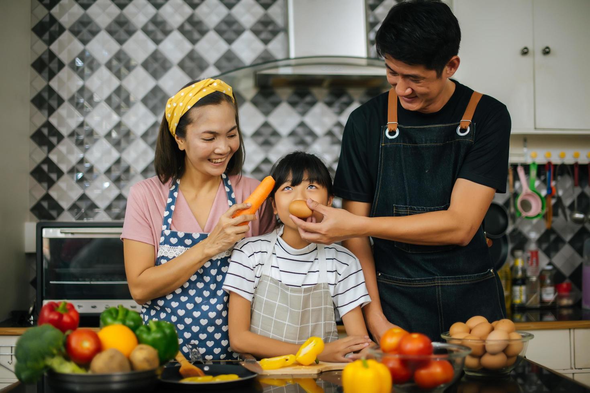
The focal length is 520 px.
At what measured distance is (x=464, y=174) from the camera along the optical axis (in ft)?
4.87

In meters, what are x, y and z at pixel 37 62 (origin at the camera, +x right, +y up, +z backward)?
(-1.43, 0.75, -2.91)

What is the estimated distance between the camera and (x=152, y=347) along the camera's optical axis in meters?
0.89

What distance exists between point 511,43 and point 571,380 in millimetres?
2132

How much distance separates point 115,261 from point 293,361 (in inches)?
59.9

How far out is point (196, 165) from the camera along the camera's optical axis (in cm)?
154

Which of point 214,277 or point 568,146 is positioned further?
point 568,146

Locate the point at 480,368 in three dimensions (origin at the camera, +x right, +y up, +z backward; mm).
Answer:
(368, -343, -1040)

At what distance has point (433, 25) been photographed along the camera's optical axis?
4.37 feet

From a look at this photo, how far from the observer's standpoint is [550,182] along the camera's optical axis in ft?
9.71

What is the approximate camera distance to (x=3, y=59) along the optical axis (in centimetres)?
272

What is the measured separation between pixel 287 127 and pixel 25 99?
1.45m

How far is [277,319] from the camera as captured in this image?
4.71 feet

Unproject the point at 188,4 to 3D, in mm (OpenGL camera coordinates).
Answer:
(-603, 1090, -2967)

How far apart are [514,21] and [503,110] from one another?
147cm

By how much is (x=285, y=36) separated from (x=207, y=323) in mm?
1990

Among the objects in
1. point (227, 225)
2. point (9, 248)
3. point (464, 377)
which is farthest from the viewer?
point (9, 248)

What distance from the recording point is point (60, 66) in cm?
292

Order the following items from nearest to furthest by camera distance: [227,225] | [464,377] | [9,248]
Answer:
[464,377] < [227,225] < [9,248]

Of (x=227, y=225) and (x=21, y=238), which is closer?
(x=227, y=225)

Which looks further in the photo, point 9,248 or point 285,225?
point 9,248

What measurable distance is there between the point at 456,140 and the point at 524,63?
4.92 ft

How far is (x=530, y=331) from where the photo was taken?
2430 millimetres
